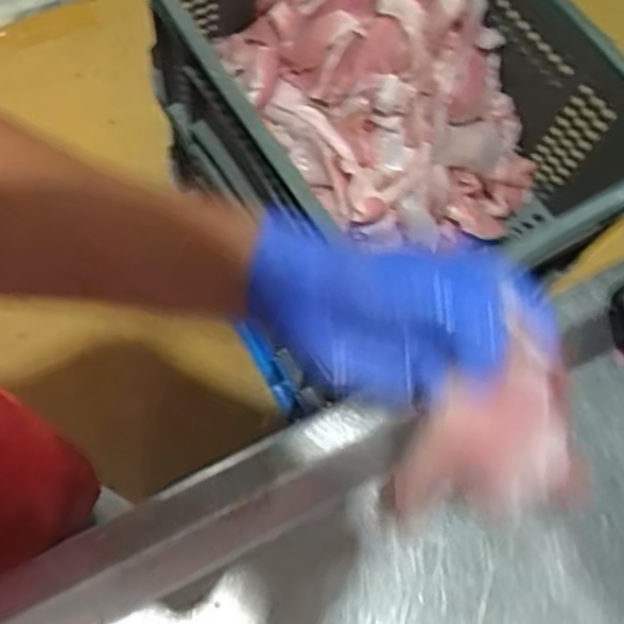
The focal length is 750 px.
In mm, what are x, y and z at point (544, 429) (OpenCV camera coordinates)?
(93, 46, 310)

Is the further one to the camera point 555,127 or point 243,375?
point 243,375

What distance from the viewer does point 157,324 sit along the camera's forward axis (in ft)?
4.246

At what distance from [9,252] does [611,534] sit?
390 mm

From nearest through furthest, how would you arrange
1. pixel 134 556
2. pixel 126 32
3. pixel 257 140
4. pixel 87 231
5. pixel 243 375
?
pixel 87 231
pixel 134 556
pixel 257 140
pixel 243 375
pixel 126 32

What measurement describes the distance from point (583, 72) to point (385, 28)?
0.209 meters

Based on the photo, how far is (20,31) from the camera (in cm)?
159.8

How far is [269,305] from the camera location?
349mm

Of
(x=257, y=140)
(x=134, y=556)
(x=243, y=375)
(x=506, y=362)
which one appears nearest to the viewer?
(x=506, y=362)

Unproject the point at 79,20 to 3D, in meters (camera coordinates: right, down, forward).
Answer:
(-0.505, -0.631, 1.570)

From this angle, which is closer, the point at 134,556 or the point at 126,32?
the point at 134,556

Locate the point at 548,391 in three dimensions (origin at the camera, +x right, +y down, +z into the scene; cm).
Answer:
(9.3, 3.1, 30.5)

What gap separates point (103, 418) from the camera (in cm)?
127.4

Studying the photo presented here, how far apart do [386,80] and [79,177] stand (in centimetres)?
52.8

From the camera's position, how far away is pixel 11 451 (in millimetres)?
707

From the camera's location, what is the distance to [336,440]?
0.475m

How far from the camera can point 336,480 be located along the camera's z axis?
18.58 inches

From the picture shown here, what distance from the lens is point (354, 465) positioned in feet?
1.551

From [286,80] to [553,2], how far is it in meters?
0.303

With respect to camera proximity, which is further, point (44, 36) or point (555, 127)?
point (44, 36)

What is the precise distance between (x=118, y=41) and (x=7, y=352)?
68.9cm

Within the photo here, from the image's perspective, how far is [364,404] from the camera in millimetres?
479

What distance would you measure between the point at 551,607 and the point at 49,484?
21.01 inches
